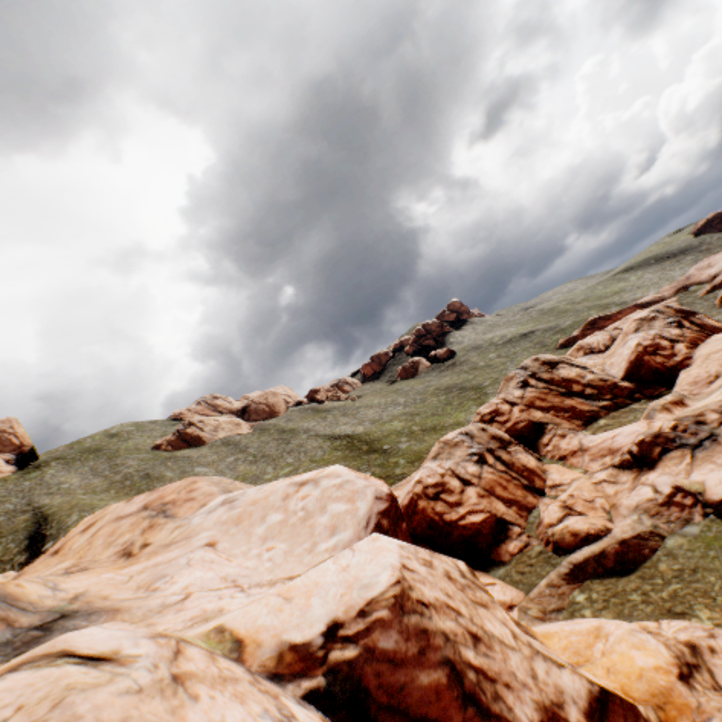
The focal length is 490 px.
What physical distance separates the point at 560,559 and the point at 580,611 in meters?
4.77

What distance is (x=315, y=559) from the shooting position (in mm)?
16263

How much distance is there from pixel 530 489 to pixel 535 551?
6984 mm

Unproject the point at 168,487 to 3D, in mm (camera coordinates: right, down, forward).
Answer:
(-9659, 6472, 24891)

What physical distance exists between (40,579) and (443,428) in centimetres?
5237

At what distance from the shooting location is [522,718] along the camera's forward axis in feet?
32.4

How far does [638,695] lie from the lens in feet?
48.0

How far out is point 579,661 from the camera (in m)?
16.4

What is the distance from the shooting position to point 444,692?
383 inches

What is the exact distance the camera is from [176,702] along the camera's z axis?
6910mm

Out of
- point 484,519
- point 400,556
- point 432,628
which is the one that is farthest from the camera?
point 484,519

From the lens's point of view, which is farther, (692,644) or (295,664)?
(692,644)

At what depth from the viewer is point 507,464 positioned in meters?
40.5

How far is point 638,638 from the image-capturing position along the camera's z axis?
1661cm

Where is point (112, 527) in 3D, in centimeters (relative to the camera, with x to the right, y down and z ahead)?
(-1151, 780, 2296)

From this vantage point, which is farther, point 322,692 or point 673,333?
point 673,333

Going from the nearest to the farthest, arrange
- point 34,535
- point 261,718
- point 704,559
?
1. point 261,718
2. point 704,559
3. point 34,535

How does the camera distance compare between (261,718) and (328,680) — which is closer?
(261,718)

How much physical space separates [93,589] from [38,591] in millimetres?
1531

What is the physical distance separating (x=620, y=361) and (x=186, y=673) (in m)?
55.6

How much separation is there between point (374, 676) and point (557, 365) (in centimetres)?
5047

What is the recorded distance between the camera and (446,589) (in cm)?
1223

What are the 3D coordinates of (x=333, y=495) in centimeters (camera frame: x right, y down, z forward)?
(-102, 522, 1878)
